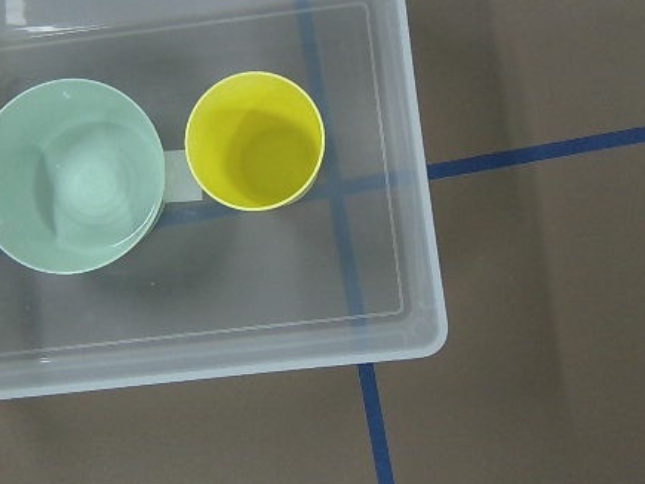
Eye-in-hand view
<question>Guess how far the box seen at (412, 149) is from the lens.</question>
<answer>36.2 centimeters</answer>
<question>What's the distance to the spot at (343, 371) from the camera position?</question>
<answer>44.6 centimeters</answer>
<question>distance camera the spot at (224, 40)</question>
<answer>46.2 centimeters</answer>
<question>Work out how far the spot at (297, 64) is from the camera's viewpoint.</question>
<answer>45.7 centimeters</answer>
